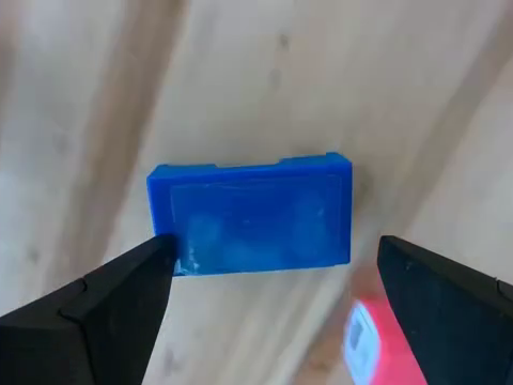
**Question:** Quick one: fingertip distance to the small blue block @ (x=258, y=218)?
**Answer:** About 1.3 cm.

